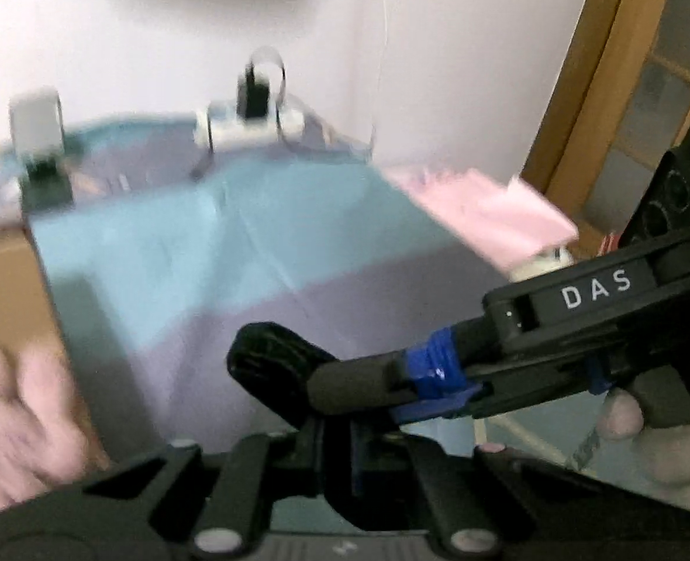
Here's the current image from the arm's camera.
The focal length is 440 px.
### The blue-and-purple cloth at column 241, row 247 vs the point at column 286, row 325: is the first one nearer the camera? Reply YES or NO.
NO.

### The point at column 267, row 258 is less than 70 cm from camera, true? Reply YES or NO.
YES.

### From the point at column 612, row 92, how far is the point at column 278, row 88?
1148 mm.

